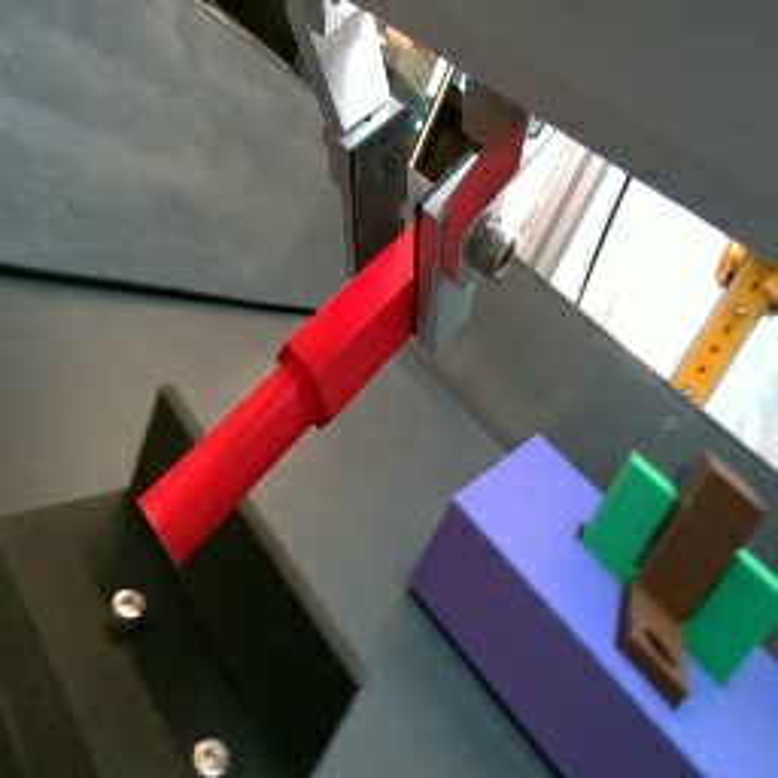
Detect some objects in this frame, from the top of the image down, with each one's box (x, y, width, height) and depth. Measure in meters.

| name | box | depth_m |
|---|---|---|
| black metal bracket | [0, 389, 362, 389] | 0.156 |
| purple block | [413, 438, 365, 340] | 0.247 |
| green block | [580, 453, 98, 131] | 0.303 |
| brown block | [635, 453, 131, 170] | 0.270 |
| green block | [684, 550, 94, 134] | 0.280 |
| brown block | [617, 587, 70, 118] | 0.256 |

